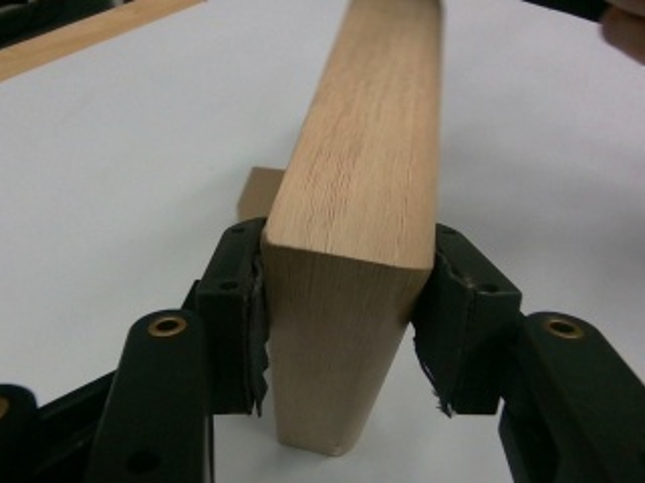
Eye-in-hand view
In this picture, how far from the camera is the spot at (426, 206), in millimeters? Close to 86 mm.
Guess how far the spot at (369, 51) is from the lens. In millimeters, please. 127 mm or so.
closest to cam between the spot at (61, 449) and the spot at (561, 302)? The spot at (61, 449), I think.
